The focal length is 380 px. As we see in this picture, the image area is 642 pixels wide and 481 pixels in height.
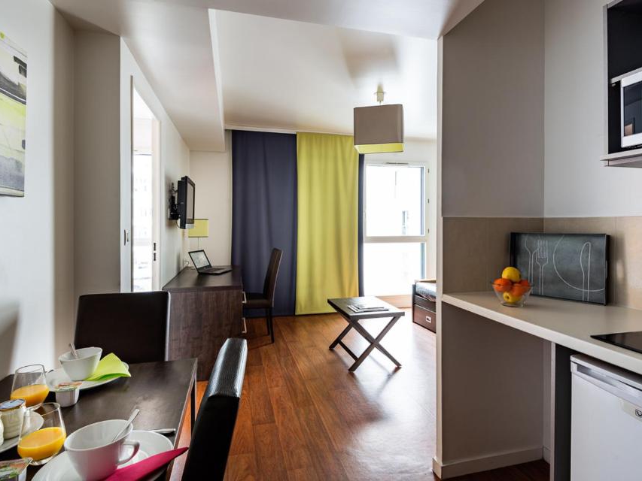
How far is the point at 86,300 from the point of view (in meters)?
1.71

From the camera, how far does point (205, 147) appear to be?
511 cm

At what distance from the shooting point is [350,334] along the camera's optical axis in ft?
14.4

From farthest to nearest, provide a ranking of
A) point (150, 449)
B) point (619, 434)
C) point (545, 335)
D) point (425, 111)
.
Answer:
point (425, 111), point (545, 335), point (619, 434), point (150, 449)

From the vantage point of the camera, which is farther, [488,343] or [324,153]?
[324,153]

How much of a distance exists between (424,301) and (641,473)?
12.5 feet

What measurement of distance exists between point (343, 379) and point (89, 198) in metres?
2.25

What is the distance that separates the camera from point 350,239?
553 cm

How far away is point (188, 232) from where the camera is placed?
176 inches

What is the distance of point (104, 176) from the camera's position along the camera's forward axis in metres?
2.17

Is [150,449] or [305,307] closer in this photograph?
[150,449]

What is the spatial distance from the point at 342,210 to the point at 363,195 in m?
0.44

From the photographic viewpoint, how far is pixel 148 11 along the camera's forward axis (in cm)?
191

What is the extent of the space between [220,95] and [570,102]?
2657 millimetres

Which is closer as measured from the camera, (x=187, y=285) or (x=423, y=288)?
(x=187, y=285)

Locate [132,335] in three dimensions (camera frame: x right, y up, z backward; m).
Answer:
(-0.83, -0.42, -1.69)

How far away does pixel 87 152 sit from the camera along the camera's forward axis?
7.04 feet

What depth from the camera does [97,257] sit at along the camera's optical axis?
2158mm

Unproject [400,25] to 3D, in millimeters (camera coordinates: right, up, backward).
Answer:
(394, 1065, -1860)

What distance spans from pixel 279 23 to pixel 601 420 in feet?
8.88

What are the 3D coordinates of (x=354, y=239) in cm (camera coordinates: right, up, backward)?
(51, 2, -556)

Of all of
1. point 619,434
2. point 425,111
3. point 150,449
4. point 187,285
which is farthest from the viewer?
point 425,111

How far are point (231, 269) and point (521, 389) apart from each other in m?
3.41
